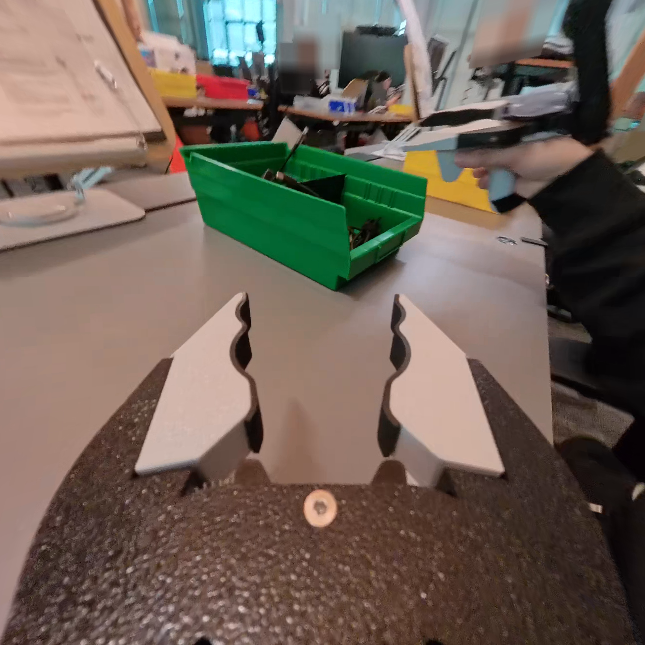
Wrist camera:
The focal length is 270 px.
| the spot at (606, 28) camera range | 22.2 centimeters |
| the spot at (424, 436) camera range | 6.7 centimeters |
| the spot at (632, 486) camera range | 23.7 centimeters |
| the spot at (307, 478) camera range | 16.9 centimeters |
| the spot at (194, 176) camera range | 37.6 centimeters |
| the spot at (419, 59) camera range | 97.7 centimeters |
